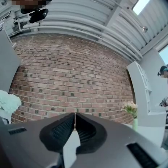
the spot at pixel (91, 99) depth estimate (cm): 67
depth at the spot at pixel (70, 100) (cm): 58
nearer item, the spot at pixel (84, 41) vs the spot at pixel (112, 82): spot at pixel (112, 82)
sensor-to-spot at pixel (111, 128) distance (cm): 5
depth at the spot at pixel (36, 52) (cm): 61
the spot at pixel (39, 121) depth (from camera) (cm): 5
